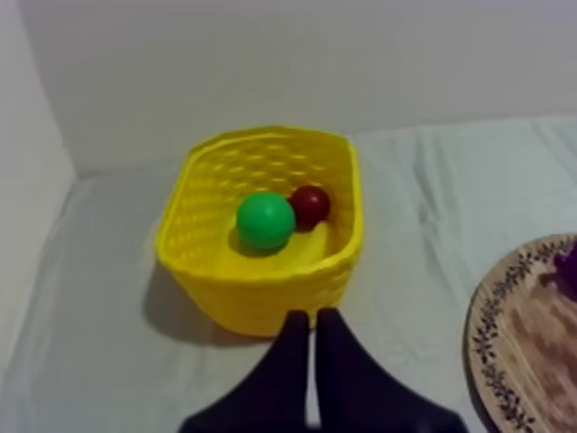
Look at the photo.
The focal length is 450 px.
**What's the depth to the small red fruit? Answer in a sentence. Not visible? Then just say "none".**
The small red fruit lies at roughly 522 mm from the camera.

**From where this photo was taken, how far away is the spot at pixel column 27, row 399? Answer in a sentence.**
The depth at the spot at pixel column 27, row 399 is 416 mm.

